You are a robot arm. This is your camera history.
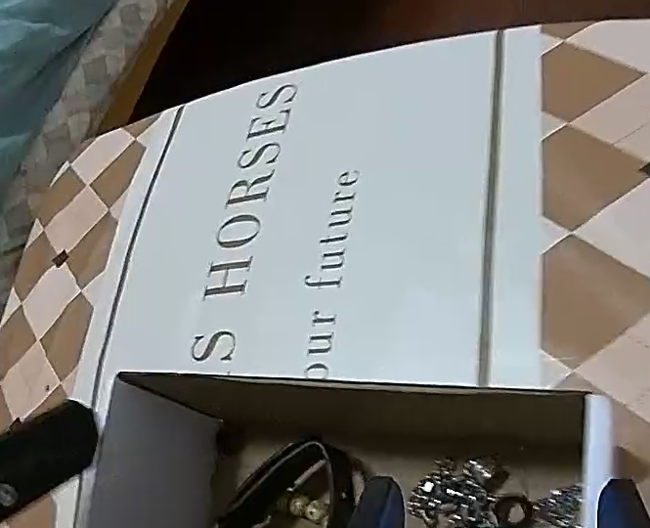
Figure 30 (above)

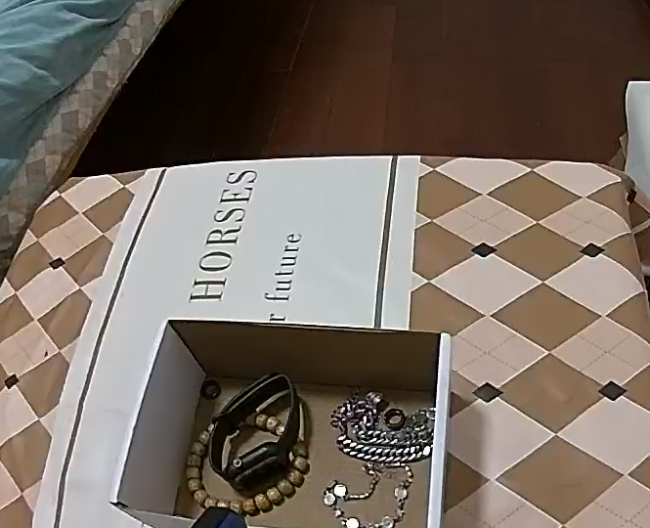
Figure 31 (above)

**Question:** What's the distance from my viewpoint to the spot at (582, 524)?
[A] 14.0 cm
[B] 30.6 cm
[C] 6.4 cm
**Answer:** [B] 30.6 cm

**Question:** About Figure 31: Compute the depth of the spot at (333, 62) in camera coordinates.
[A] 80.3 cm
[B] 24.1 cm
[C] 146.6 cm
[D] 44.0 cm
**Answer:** [C] 146.6 cm

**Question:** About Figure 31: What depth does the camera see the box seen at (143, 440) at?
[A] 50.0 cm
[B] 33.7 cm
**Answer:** [B] 33.7 cm

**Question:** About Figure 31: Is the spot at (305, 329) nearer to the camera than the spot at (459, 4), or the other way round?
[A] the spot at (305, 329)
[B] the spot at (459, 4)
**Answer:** [A] the spot at (305, 329)

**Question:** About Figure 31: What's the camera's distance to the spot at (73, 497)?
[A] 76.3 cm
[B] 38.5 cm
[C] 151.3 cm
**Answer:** [B] 38.5 cm

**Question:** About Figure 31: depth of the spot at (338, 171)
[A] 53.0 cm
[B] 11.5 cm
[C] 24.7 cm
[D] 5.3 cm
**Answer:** [A] 53.0 cm

